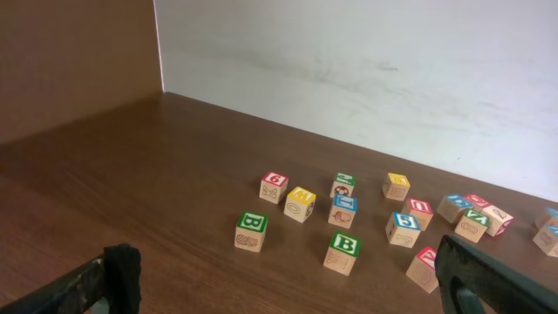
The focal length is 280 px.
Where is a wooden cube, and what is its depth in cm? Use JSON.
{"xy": [250, 226], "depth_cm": 31.0}
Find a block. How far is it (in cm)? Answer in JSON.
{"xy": [342, 254], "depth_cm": 29.9}
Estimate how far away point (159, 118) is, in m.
0.596
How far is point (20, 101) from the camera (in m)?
0.454
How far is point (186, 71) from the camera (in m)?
0.702
